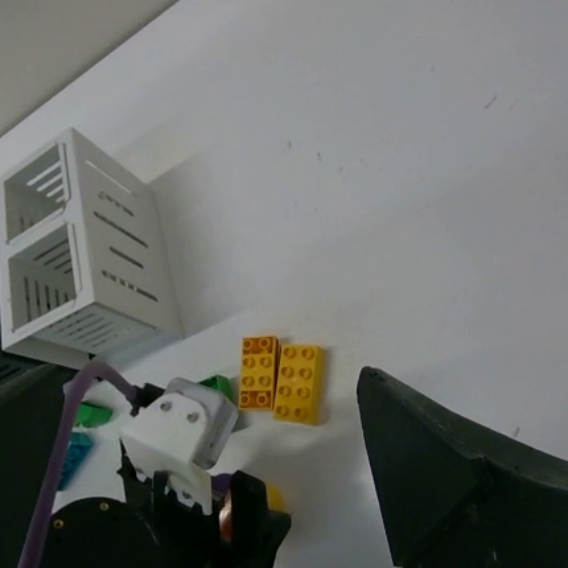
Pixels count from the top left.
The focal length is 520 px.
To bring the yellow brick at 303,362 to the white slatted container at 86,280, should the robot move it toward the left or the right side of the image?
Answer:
left
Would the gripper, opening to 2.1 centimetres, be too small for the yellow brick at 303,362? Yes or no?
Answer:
yes
